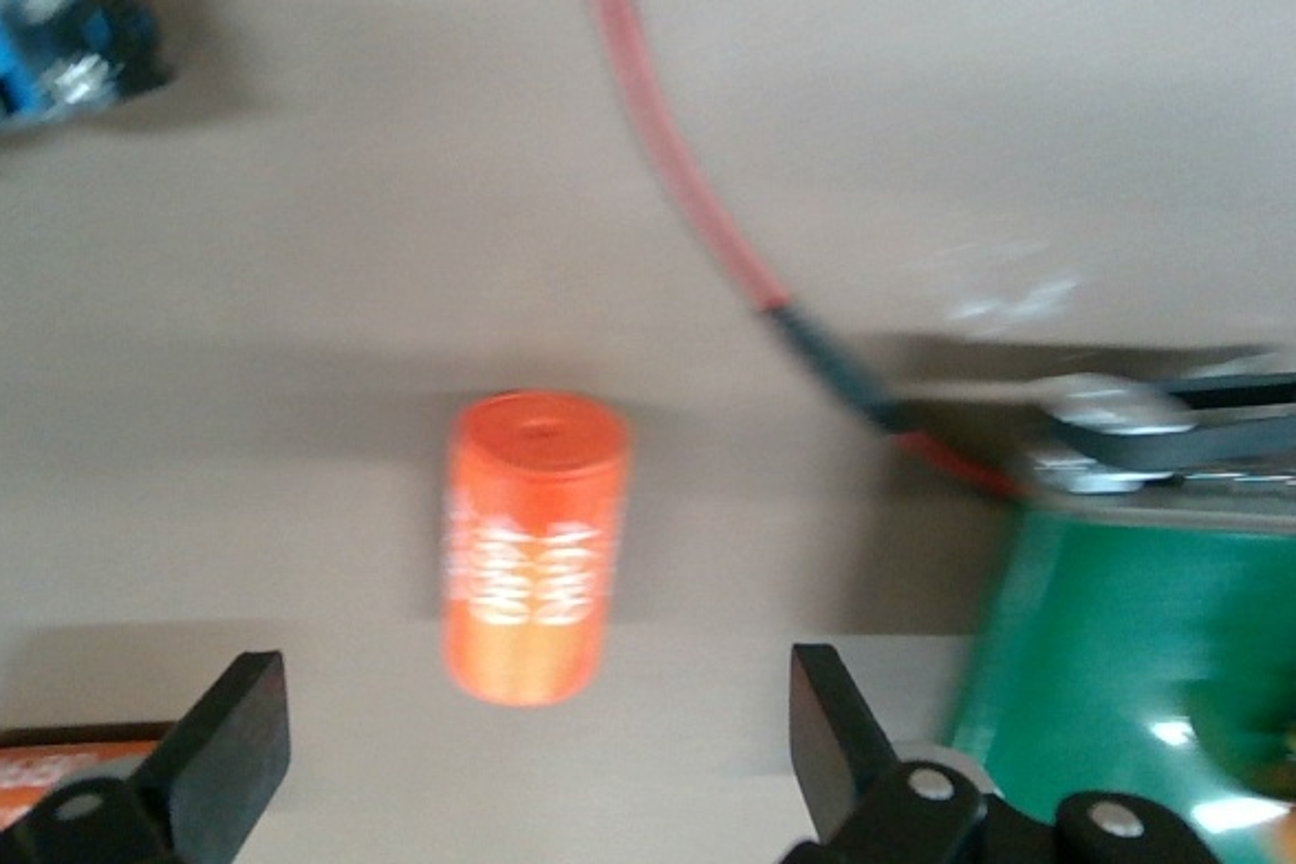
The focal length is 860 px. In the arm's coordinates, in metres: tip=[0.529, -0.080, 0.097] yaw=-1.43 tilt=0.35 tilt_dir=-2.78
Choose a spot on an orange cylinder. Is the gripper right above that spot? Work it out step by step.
Orange cylinder: pixel (538, 457)
Going straight down, the gripper lands at: (537, 490)
Offset right in the image ≈ 0.001 m
Offset up in the image ≈ 0.005 m
Image right, in the arm's axes = (cos(yaw), sin(yaw)) = (cos(-1.43), sin(-1.43)) = (0.140, -0.990)
Image up, in the arm's axes = (-sin(yaw), cos(yaw)) = (0.990, 0.140)
Move = offset right * image right + offset up * image up = 0.001 * (0.140, -0.990) + 0.005 * (0.990, 0.140) = (0.005, 0.000) m
Goal = tip + move = (0.529, -0.080) + (0.005, 0.000) = (0.534, -0.080) m
Distance to move = sqrt(0.005^2 + 0.000^2) = 0.005 m
Lined up (within 0.02 m)? 0.005 < 0.02, so yes
